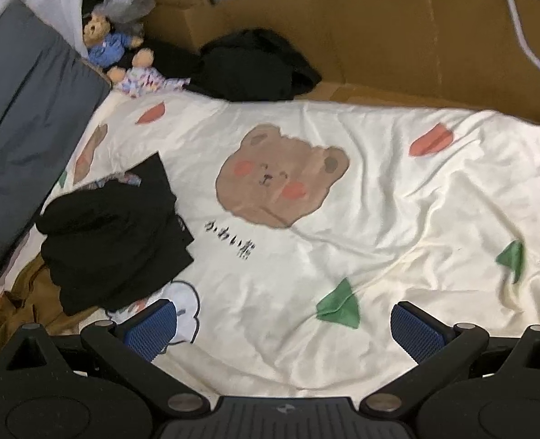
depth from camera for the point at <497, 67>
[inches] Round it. 15 in
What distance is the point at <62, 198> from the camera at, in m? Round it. 0.50 m
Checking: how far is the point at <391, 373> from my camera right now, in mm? 277 mm
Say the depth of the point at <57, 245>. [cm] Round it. 48 cm
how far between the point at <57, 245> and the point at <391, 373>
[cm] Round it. 53 cm
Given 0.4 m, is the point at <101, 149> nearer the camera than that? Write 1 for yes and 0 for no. 0
